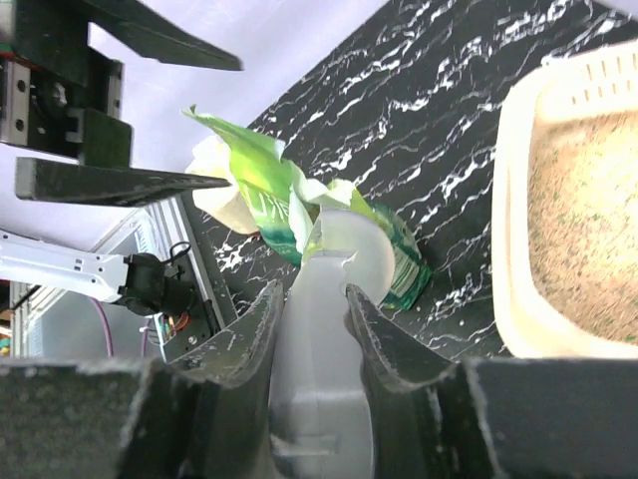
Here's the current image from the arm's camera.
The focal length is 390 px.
Need depth of the surface at column 30, row 268 from the camera.
=> 50 cm
Tell me the distance from the camera to the surface at column 296, row 417.
=> 10 cm
Work out how far the surface at column 30, row 268 is from the surface at column 22, row 424.
=> 59 cm
need distance the surface at column 382, row 333 to the surface at column 365, row 277
=> 9 cm
I want to know how far the surface at column 365, row 277 is from the camera.
=> 18 cm
Find the depth of the surface at column 276, row 102.
=> 79 cm
